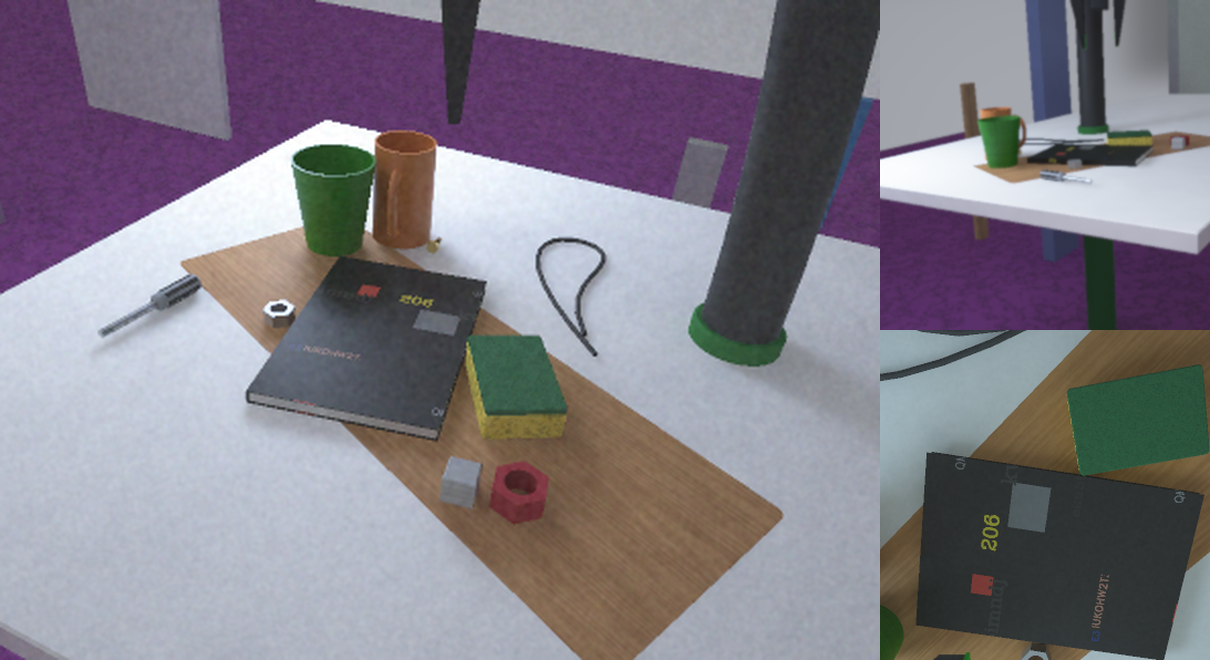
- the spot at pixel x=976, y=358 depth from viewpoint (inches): 12
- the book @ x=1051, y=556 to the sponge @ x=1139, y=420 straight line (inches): 5
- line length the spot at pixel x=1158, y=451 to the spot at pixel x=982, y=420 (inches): 6
